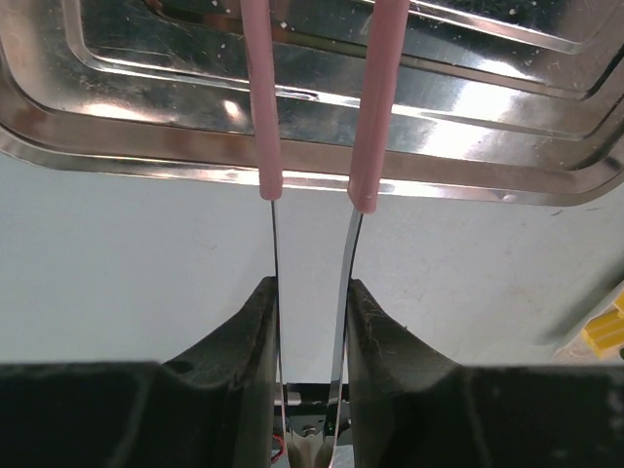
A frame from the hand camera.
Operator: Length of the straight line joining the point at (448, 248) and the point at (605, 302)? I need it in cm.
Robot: ~20.6 cm
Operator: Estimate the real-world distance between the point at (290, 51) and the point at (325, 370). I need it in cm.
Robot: ~29.5 cm
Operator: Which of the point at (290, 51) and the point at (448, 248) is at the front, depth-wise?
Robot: The point at (290, 51)
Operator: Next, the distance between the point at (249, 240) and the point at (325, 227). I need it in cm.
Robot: ~4.5 cm
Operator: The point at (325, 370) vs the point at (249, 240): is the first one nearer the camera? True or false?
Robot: False
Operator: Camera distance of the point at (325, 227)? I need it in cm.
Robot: ~24.8 cm
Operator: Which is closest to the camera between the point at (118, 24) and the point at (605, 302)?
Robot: The point at (118, 24)
